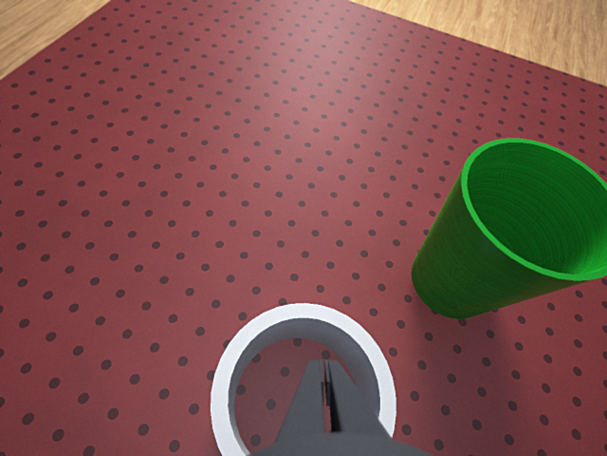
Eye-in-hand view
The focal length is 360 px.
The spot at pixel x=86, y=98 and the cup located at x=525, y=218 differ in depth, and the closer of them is the cup located at x=525, y=218.
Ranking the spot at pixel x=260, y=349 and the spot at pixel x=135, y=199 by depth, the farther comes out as the spot at pixel x=135, y=199.
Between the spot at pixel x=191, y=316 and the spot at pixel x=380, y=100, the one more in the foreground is the spot at pixel x=191, y=316.
